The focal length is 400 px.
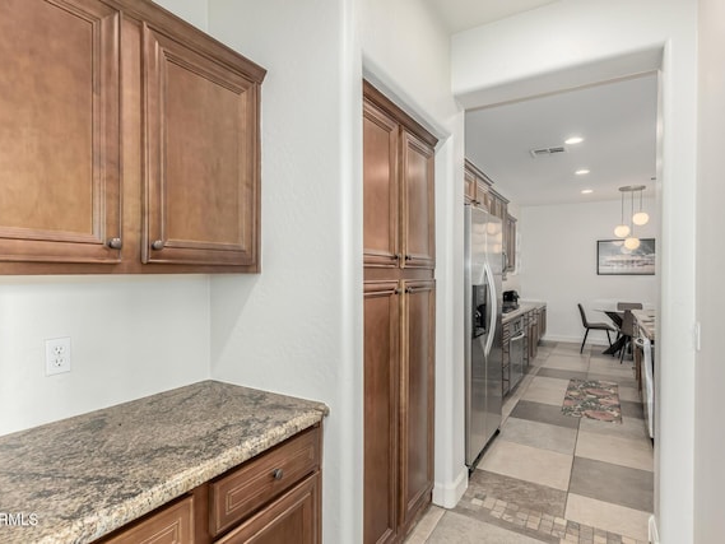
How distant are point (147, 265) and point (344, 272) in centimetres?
65

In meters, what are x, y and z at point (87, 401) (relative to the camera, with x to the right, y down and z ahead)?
(-0.94, 0.45, 1.35)

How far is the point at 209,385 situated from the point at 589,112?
3.56 meters

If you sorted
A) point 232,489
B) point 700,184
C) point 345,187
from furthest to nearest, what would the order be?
point 700,184, point 345,187, point 232,489

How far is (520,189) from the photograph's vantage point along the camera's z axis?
6.45 metres

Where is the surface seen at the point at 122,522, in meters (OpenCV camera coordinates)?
(-0.51, 0.53, 0.84)

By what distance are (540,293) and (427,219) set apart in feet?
21.4

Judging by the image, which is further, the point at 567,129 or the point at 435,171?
the point at 567,129

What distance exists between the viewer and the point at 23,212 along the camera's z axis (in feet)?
3.21

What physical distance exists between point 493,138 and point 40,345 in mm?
3925

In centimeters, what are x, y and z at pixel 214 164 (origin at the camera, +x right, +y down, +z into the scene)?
(-54, -39, 145)

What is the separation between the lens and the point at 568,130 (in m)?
3.78

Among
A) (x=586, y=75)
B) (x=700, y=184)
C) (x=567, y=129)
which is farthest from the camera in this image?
(x=567, y=129)

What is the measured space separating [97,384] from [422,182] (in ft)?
5.94

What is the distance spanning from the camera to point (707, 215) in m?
1.61

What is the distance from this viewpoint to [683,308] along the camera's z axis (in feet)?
6.00

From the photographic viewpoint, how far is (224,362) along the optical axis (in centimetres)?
175

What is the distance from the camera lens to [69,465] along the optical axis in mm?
1004

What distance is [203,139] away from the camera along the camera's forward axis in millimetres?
1413

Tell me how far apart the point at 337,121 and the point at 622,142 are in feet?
12.6

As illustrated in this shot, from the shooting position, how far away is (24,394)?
1.21 m

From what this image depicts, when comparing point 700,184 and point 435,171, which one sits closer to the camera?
point 700,184

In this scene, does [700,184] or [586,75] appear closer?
[700,184]
